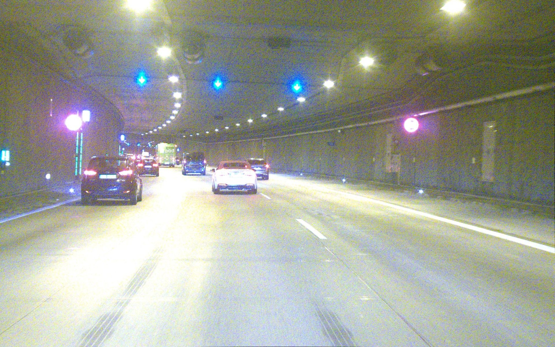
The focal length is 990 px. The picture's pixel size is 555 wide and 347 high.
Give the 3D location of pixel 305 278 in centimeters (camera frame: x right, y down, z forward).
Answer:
(38, 136, 1252)

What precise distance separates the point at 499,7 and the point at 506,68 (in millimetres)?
11305

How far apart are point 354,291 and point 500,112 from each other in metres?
24.2

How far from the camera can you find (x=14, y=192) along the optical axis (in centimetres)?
3152

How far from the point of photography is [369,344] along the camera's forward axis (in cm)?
815

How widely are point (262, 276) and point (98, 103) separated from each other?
140ft

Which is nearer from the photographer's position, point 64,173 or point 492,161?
point 492,161

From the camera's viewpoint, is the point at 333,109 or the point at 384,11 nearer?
the point at 384,11

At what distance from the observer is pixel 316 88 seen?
48433 millimetres

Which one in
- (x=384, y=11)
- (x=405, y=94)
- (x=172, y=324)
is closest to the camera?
(x=172, y=324)

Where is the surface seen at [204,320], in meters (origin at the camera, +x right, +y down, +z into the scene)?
(-0.66, 1.38, 9.16)

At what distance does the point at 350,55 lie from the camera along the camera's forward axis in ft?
128

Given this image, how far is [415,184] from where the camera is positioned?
4797cm

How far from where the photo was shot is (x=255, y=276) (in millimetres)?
12744

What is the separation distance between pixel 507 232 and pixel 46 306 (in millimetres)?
12607

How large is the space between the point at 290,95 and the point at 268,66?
12.8m

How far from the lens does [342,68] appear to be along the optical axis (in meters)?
41.5

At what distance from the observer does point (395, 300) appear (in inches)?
424

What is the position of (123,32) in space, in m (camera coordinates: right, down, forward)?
(-5.41, -4.87, 35.27)

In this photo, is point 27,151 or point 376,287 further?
point 27,151

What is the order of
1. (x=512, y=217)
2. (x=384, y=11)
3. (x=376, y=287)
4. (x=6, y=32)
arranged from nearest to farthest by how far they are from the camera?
(x=376, y=287)
(x=384, y=11)
(x=512, y=217)
(x=6, y=32)

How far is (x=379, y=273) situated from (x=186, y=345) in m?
5.74

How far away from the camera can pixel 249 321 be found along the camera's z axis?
30.4 ft
